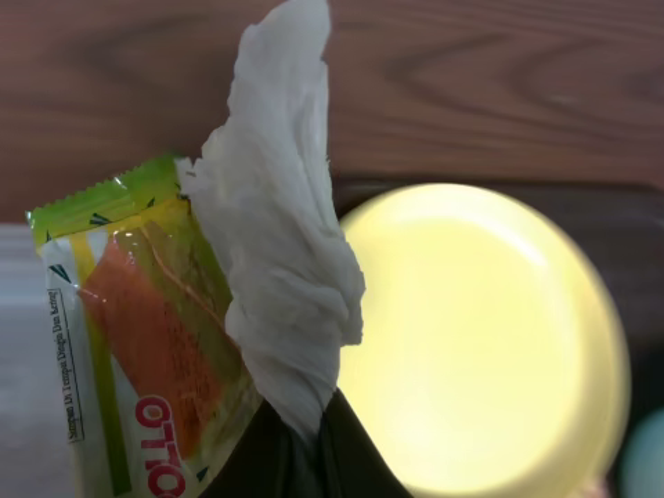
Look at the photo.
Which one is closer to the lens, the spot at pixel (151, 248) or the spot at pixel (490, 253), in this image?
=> That's the spot at pixel (151, 248).
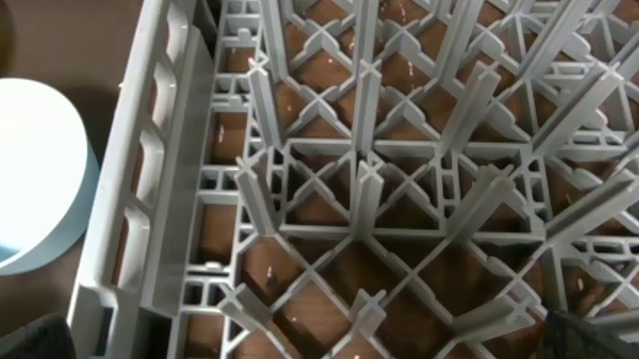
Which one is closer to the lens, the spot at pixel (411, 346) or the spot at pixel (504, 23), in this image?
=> That's the spot at pixel (411, 346).
